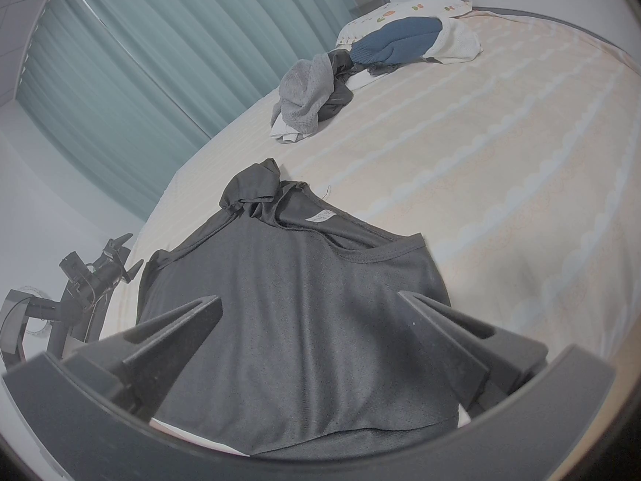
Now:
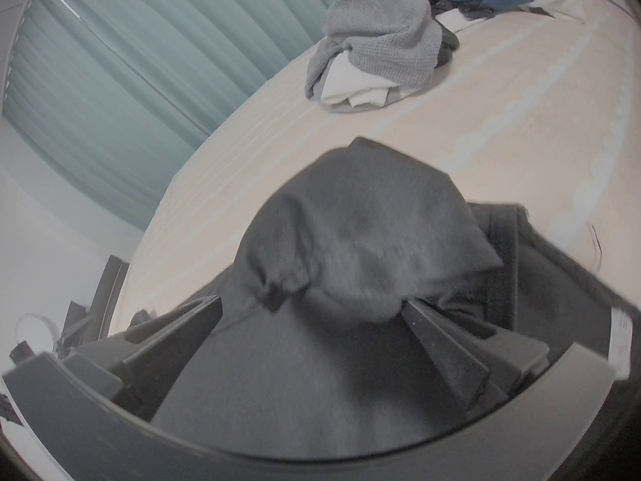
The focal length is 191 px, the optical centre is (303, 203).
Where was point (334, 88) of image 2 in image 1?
[275, 131]
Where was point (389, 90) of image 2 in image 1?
[297, 134]
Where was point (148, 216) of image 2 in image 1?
[149, 206]
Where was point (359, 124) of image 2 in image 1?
[284, 149]
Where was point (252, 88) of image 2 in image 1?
[249, 101]
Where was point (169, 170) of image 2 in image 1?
[172, 166]
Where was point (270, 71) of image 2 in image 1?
[265, 87]
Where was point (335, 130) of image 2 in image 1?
[275, 152]
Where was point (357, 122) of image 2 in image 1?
[283, 148]
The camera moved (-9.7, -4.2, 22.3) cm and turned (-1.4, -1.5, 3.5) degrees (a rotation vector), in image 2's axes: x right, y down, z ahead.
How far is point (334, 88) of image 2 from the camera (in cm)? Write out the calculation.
Match in image 1: (275, 131)
Lens distortion: too large to triangulate
Depth ≈ 19.2 cm
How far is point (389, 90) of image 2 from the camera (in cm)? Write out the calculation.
Match in image 1: (297, 134)
Lens distortion: too large to triangulate
Depth ≈ 16.4 cm
